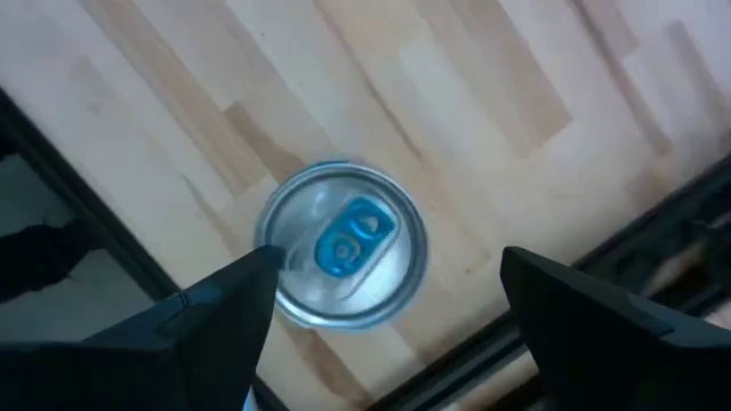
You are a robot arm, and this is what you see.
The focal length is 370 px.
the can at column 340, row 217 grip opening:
9.8 cm
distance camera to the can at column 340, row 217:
24.9 cm
